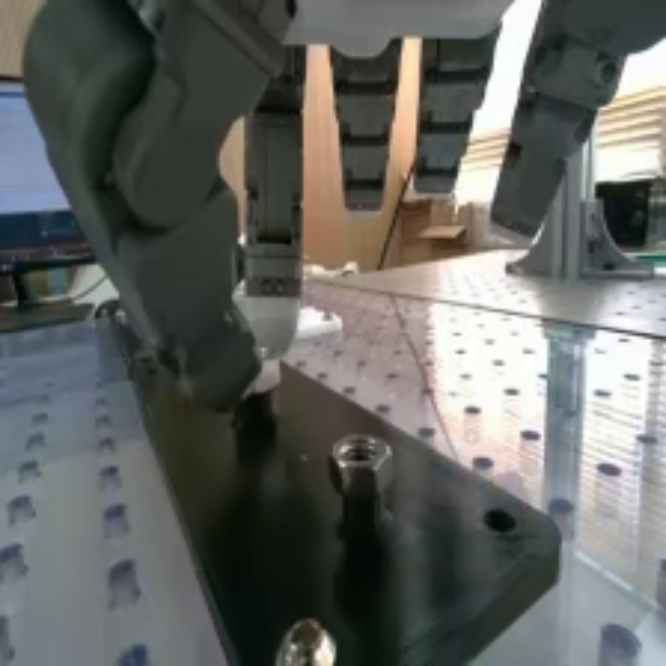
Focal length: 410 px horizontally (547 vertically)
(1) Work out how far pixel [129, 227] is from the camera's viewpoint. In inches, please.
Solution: 2.9 in
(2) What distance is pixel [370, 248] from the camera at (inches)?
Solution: 128.8 in
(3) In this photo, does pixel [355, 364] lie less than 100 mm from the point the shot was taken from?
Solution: No
